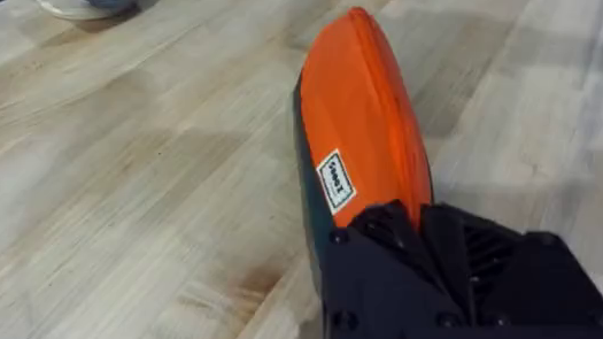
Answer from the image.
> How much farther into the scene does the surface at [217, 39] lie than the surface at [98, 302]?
0.170 meters
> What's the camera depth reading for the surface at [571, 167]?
0.345 meters
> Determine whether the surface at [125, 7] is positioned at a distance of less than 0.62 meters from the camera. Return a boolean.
true
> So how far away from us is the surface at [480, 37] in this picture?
0.457 meters
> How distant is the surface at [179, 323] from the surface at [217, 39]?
0.281 meters
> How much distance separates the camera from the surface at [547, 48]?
0.452 meters
